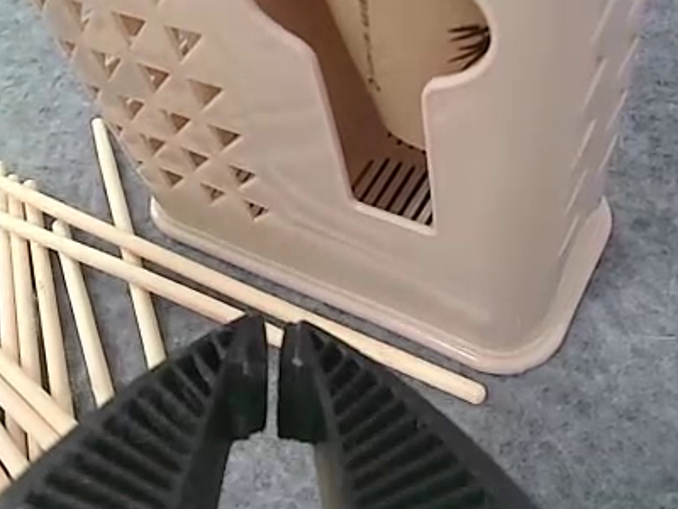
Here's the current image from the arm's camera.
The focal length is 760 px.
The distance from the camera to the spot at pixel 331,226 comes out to 196 millimeters.
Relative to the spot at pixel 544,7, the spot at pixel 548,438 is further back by 86 millimeters.
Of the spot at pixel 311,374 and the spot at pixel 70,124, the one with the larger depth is the spot at pixel 70,124.
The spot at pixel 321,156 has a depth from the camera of 171 millimeters.
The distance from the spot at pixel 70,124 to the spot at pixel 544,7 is 231 millimeters.
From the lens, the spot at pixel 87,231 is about 263 millimeters away.
